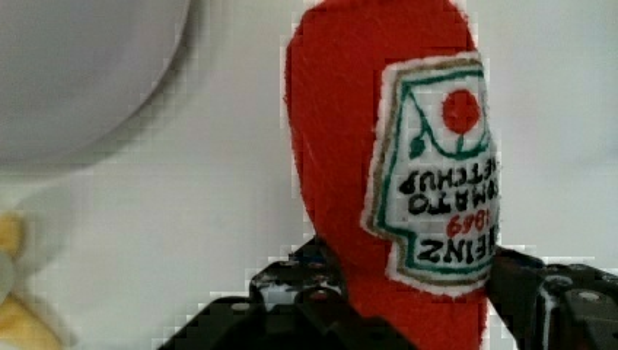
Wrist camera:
estimated 3D distance, the surface at 365,309 to the surface at 325,239:
2.5 centimeters
viewer distance to the surface at 365,309:
13.9 centimeters
the surface at 407,328 z distance from camera:
13.9 centimeters
